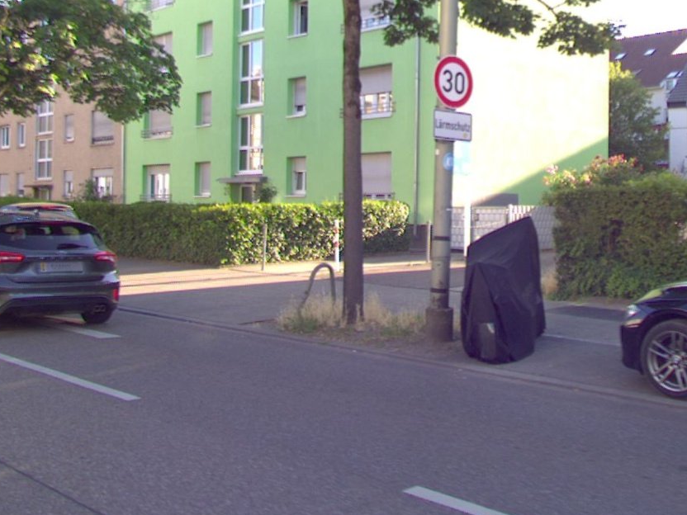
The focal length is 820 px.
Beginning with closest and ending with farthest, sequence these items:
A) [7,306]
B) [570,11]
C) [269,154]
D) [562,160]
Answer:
[7,306] < [570,11] < [562,160] < [269,154]

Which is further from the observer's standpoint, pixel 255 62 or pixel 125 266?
pixel 255 62

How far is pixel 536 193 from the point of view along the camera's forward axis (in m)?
27.3

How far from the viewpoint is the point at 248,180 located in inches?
1203

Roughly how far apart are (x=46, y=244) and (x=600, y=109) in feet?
80.5

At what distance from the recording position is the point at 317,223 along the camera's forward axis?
21.2 m

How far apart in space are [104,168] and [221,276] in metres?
25.1

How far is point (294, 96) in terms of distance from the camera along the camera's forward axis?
29353 millimetres

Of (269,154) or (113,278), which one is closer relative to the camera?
(113,278)

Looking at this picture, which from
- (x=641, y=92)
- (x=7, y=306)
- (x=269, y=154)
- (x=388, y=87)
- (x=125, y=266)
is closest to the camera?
(x=7, y=306)

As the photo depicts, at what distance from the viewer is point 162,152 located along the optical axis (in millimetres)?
35733

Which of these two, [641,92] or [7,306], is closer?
[7,306]

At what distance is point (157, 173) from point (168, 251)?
53.4ft

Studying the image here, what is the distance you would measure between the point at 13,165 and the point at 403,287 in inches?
1542

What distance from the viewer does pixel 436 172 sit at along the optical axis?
2397cm

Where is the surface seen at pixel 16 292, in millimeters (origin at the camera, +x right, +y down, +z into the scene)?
(-3470, 340, 9483)

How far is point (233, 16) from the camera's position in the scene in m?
31.7

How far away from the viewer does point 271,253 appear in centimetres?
2053

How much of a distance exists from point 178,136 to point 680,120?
35.0 metres

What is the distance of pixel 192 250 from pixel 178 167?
15100 millimetres

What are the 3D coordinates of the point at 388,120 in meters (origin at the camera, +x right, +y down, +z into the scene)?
(1.41, -4.15, 25.42)

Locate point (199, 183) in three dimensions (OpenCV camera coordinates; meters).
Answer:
(-5.70, -2.94, 34.08)

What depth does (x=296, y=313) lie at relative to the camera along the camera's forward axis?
1057 cm
